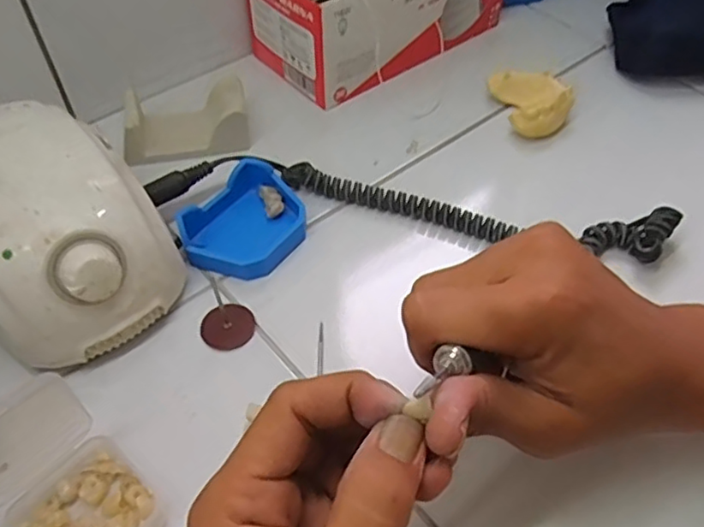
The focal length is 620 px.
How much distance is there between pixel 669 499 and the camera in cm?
29.2

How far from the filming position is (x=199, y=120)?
46.0 cm

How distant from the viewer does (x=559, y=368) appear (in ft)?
0.769

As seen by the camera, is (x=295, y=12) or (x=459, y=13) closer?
(x=295, y=12)

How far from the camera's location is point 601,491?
11.64 inches

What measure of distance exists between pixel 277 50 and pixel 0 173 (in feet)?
0.801

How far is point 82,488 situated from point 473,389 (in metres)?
0.193

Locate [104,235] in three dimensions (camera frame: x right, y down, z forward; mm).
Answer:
(-127, -14, 317)

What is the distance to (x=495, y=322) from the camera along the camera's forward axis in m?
0.228

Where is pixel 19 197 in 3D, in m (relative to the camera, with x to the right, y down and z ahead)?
(-0.168, -0.034, 0.311)

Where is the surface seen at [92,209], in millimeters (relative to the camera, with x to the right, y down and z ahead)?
(-134, -28, 318)

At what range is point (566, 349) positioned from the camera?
231 millimetres

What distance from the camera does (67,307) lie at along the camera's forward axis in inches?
12.23

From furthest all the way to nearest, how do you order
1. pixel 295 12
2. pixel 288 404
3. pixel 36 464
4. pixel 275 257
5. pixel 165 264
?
pixel 295 12 > pixel 275 257 > pixel 165 264 > pixel 36 464 > pixel 288 404

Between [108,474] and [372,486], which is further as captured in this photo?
[108,474]

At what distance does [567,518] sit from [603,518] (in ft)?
0.056

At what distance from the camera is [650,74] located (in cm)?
50.6

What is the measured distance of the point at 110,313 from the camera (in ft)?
1.065

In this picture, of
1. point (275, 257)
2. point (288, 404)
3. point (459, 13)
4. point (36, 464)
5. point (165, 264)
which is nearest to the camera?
point (288, 404)

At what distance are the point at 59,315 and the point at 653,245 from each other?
33.9cm

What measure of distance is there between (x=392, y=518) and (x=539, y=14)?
20.29 inches

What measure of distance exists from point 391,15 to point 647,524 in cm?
36.2

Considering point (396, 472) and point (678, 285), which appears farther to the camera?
point (678, 285)
